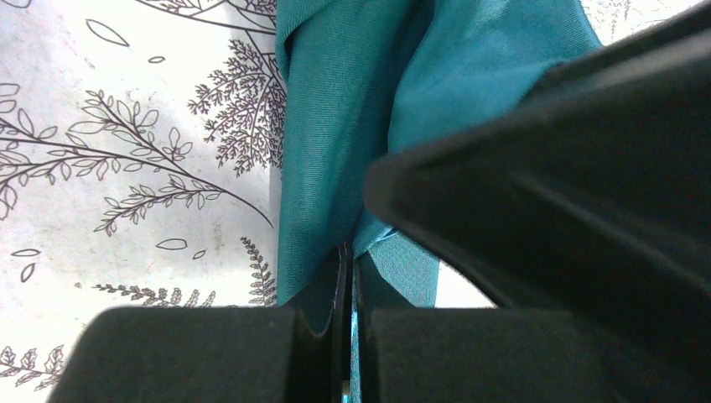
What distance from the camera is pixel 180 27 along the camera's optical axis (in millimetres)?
95

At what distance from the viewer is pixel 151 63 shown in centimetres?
9.4

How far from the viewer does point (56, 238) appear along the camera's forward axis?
0.09 metres

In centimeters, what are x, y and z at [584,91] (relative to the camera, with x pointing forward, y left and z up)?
(5.2, -3.3, 1.7)

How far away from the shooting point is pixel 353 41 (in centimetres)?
11.3

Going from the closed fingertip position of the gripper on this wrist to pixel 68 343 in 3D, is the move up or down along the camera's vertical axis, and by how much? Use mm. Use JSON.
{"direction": "down", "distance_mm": 21}

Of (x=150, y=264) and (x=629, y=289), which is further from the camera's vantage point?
(x=150, y=264)

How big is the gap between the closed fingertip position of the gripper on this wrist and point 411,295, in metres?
0.05

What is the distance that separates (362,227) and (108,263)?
0.08m

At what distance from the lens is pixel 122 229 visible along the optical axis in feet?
0.33

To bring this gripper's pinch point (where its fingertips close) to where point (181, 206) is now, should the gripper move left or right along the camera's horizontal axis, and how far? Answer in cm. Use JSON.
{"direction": "left", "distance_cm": 5.2}

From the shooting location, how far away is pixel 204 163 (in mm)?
110

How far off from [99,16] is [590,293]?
120 mm

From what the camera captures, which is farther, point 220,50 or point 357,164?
point 357,164

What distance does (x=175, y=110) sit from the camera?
3.96 inches

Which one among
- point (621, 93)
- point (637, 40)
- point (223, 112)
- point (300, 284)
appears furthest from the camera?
point (300, 284)

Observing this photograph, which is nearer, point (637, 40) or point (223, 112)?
point (637, 40)

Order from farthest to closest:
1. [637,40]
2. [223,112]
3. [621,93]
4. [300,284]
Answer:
[300,284], [223,112], [637,40], [621,93]

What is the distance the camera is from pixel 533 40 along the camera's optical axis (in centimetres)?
12.2

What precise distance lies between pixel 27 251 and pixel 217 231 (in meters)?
0.05

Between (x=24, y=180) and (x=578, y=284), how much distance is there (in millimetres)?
123

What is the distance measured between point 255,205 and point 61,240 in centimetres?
5.3

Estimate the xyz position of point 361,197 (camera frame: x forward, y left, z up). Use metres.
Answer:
(0.140, -0.002, 0.003)

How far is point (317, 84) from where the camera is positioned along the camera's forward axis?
0.11 meters

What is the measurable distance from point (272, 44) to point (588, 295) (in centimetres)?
10.5

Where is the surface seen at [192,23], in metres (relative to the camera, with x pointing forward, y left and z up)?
(0.096, 0.044, 0.049)

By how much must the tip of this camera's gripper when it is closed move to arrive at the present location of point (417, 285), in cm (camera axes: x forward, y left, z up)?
(2.7, -3.1, -2.0)
